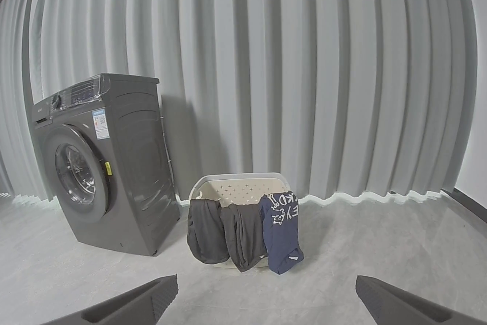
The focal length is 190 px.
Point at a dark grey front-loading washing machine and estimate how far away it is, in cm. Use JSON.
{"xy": [97, 133], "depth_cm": 57.1}
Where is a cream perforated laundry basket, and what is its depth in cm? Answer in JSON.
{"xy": [244, 187], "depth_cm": 89.4}
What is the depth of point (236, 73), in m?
0.959
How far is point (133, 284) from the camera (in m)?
0.677
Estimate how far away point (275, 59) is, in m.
0.959
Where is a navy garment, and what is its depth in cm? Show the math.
Position in the image: (280, 206)
Edge pixels: (263, 235), (298, 230)
Span in the image = √((298 − 263)² + (235 − 230)²) = 35 px
Real span ≈ 12.5 cm
Depth = focal length × real span / span in the image = 190 × 12.5 / 35 = 67.9 cm
